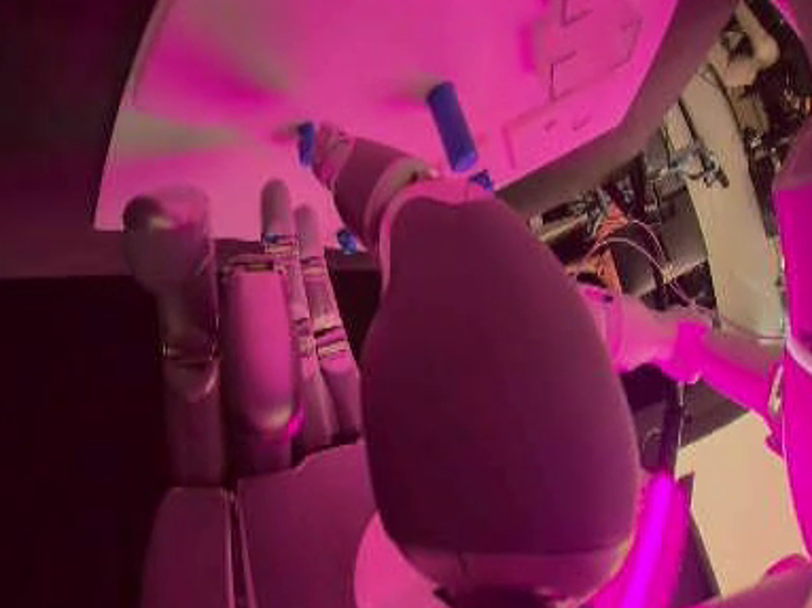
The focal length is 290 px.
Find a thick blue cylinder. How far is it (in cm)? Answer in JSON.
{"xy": [444, 104], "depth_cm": 13.6}
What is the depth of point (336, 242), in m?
0.34
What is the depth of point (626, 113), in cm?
26.6
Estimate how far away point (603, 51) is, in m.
0.12
